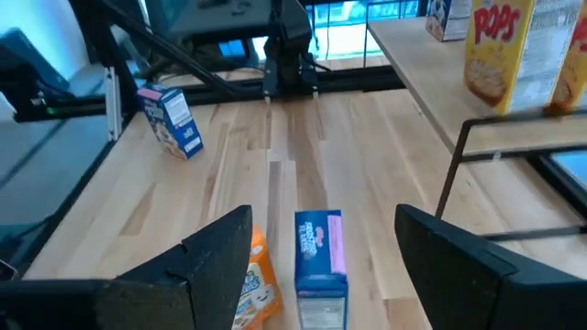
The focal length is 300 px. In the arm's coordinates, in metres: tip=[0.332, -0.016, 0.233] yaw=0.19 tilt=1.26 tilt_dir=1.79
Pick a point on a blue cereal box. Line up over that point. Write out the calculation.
Blue cereal box: at (321, 267)
Spot straight below the gripper: below the picture
Gap right in the picture ≈ -0.005 m
Gap up in the picture ≈ 0.054 m
Picture right, in the arm's axes = (cos(yaw), sin(yaw)) = (cos(0.19), sin(0.19)) = (0.982, 0.189)
Picture up, in the arm's axes = (-sin(yaw), cos(yaw)) = (-0.189, 0.982)
Move = gap right · picture right + gap up · picture up = -0.005 · (0.982, 0.189) + 0.054 · (-0.189, 0.982) = (-0.015, 0.052) m
New position = tip + move = (0.332, -0.016) + (-0.015, 0.052) = (0.317, 0.036) m
Length of the move = √((-0.015)² + 0.052²) = 0.054 m
Lined up already (within 0.02 m)? 0.054 ≥ 0.02, so no
